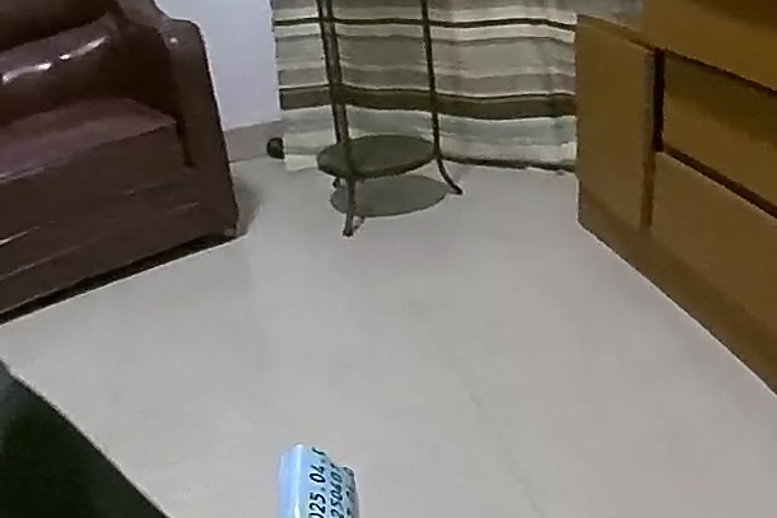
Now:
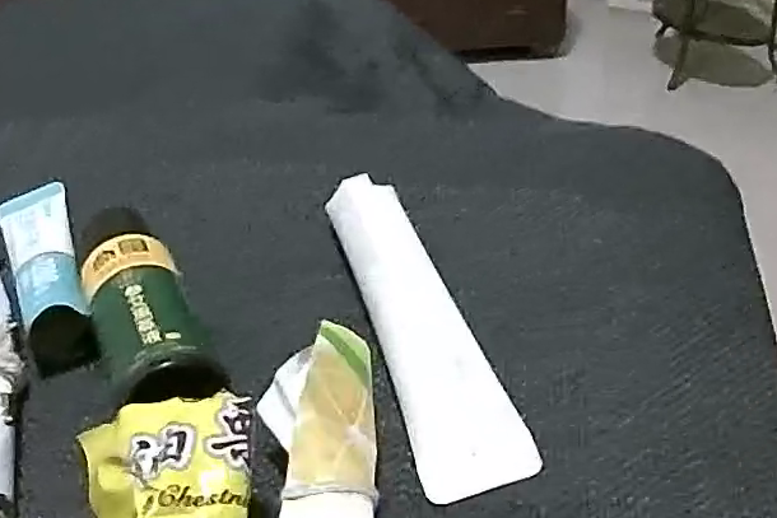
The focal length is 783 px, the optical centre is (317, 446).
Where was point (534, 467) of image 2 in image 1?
out of view
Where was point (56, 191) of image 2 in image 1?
out of view
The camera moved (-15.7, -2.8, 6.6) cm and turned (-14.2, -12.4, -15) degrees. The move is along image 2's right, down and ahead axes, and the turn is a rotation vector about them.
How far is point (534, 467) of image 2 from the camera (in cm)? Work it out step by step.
Same point in image 1: out of view, so can't triangulate
Depth by eye ≈ 14.1 cm
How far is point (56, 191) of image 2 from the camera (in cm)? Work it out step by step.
Same point in image 1: out of view, so can't triangulate
Depth by eye ≈ 21.8 cm
